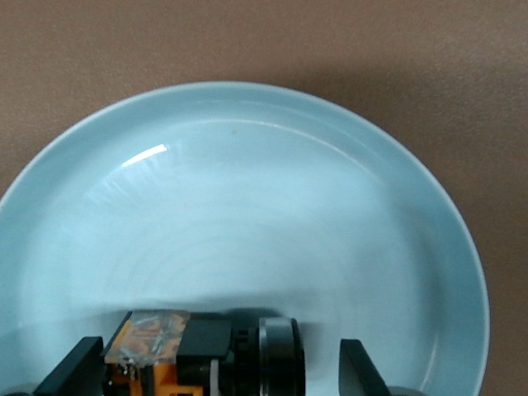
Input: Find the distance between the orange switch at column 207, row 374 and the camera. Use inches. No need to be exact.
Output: 5 in
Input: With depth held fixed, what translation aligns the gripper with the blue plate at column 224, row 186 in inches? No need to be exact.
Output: 0 in to the right, 3 in up
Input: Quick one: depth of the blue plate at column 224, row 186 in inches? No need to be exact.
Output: 6 in
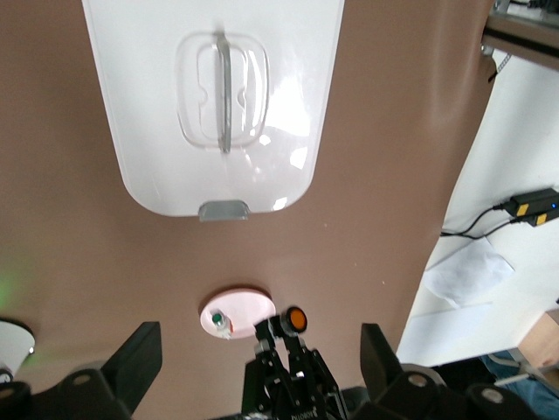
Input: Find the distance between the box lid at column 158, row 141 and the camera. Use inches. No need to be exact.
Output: 15 in
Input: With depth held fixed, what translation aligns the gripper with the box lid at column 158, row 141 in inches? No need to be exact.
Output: 5 in to the left, 5 in up
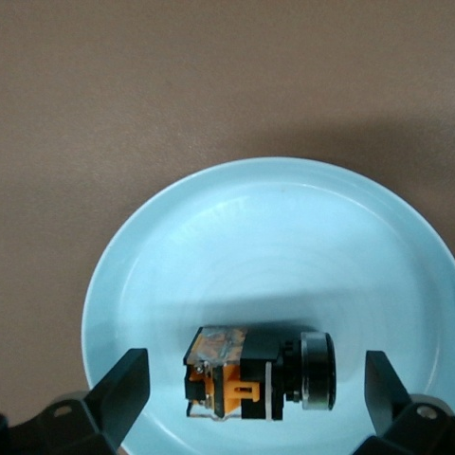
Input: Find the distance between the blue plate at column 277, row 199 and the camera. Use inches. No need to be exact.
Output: 7 in
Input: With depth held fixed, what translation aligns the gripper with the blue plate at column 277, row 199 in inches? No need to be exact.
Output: 0 in to the right, 3 in up
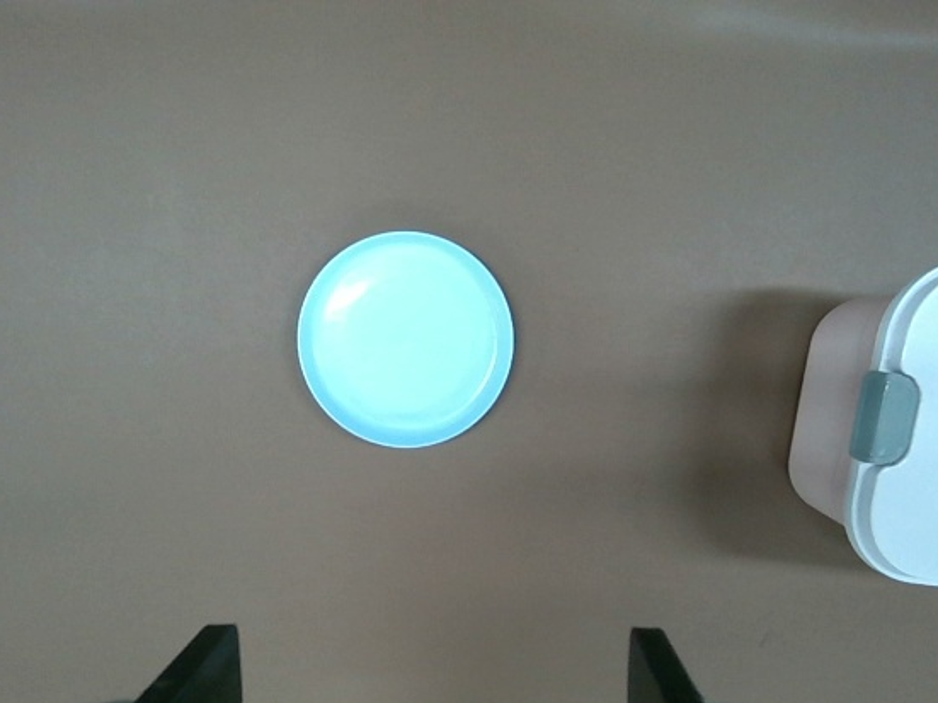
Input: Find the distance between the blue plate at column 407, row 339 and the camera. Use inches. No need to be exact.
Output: 23 in
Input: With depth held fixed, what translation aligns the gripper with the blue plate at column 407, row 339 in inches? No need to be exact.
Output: 2 in to the left, 4 in up
